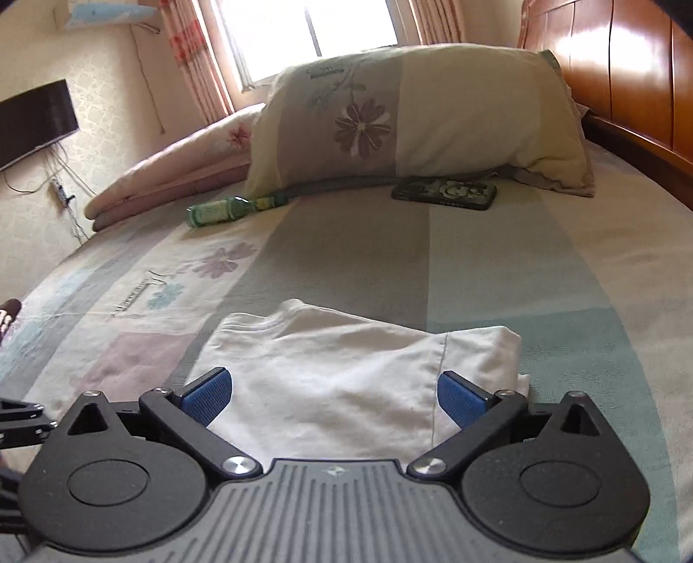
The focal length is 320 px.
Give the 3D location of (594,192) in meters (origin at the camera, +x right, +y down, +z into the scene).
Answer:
(0.400, -0.161, 0.358)

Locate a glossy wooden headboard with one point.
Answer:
(627, 65)

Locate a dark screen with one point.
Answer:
(34,116)

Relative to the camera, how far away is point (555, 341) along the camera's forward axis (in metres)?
0.202

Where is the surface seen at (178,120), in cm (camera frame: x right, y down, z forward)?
(-137.2, -154.9, 227.4)

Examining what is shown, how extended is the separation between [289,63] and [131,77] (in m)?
1.355

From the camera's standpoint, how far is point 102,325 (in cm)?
43.3

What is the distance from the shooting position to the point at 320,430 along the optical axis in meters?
0.185

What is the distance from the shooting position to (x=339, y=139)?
1.724ft

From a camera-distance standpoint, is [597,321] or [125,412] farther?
[597,321]

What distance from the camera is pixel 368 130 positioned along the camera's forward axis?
49.8cm

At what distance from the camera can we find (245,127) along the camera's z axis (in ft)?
2.555

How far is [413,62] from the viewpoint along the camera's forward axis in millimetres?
460

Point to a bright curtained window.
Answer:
[312,30]

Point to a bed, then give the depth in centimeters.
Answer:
[476, 259], 31.5 centimeters

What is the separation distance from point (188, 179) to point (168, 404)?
3.504 ft

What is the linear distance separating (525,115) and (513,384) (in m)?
0.450

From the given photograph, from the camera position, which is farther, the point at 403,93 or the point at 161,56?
the point at 161,56

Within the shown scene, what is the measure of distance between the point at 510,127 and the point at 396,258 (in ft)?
1.005

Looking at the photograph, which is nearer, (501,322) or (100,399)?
(100,399)

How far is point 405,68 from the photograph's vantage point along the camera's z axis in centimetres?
46.2
